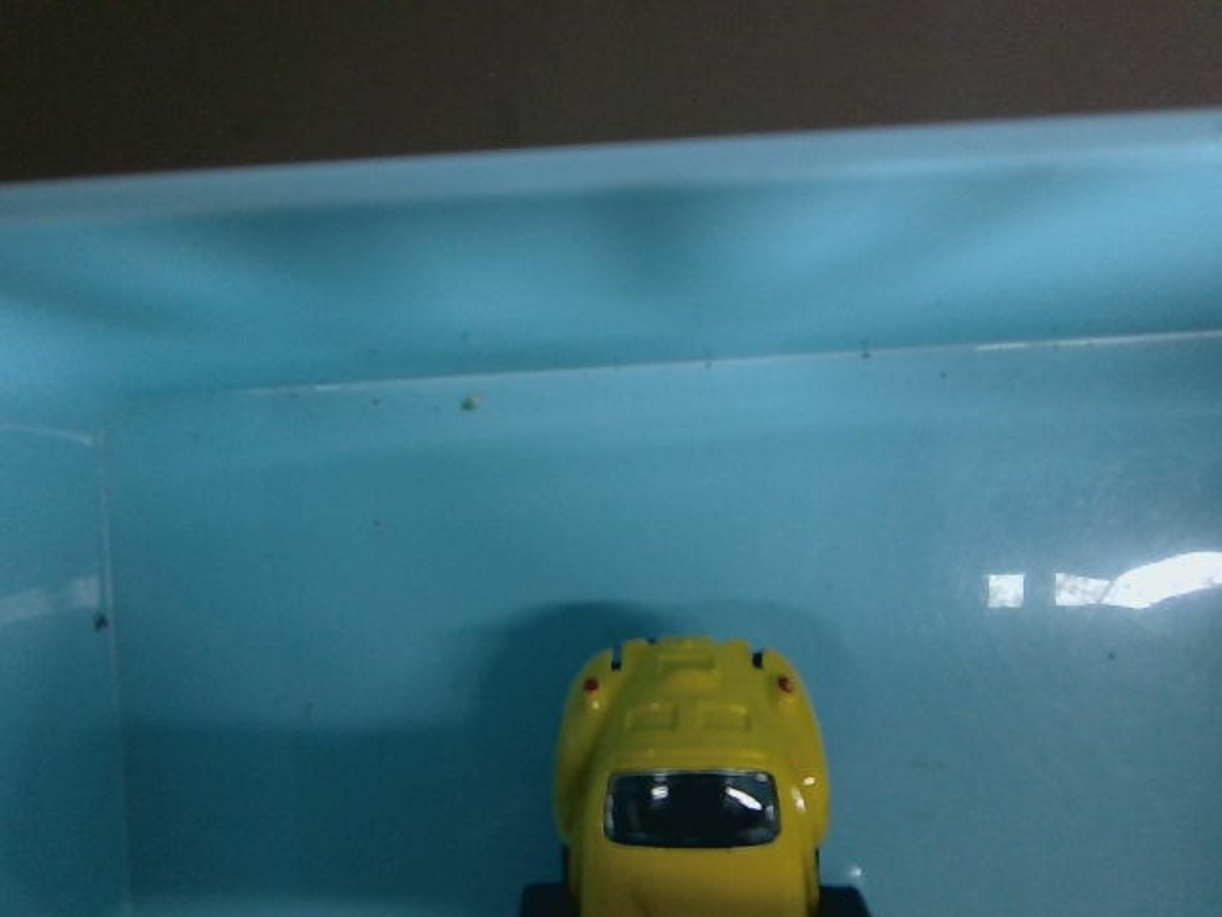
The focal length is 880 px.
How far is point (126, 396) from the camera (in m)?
0.184
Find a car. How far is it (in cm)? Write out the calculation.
Location: (694, 793)
Opposite edges: (556, 776), (827, 776)
Size in the image = 827 - 556 = 271 px
Real size ~ 4.3 cm
Distance from the camera = focal length * real size / size in the image = 880 * 4.3 / 271 = 14.0 cm
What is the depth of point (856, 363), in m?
0.187
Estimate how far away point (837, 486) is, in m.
0.187
